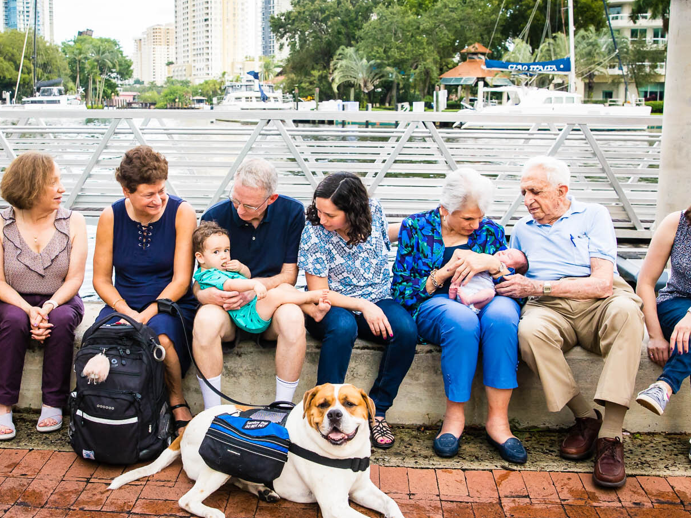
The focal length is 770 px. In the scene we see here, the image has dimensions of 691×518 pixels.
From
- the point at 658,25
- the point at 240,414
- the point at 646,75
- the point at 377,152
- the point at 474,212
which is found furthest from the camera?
the point at 658,25

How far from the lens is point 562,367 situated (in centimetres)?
340

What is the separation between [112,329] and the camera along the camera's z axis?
10.7 ft

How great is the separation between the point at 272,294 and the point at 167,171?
75 cm

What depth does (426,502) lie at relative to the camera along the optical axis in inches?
118

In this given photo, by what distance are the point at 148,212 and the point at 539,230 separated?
6.09ft

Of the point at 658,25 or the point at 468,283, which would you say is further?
the point at 658,25

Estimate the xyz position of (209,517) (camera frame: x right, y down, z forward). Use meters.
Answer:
(-0.49, 0.92, 2.77)

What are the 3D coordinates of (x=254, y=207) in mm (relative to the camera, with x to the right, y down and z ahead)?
(-427, -241, 3539)

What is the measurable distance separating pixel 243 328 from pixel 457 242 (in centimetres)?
108

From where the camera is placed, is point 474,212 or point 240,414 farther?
point 474,212

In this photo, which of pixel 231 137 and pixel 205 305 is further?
pixel 231 137

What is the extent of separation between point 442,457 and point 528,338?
63 centimetres

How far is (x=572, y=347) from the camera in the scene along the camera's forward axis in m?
3.61

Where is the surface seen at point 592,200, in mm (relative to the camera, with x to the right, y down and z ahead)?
(2547, -611, 8053)

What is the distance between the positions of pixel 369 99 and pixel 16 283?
54.3 metres

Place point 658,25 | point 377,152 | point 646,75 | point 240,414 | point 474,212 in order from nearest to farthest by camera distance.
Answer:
point 240,414, point 474,212, point 377,152, point 646,75, point 658,25

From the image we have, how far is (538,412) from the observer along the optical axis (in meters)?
3.66

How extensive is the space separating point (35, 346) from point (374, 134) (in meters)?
4.98

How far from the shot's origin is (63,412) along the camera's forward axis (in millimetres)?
3685

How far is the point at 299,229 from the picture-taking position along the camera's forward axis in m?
3.70

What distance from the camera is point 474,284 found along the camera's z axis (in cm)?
355

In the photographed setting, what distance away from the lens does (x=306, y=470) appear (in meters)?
2.78
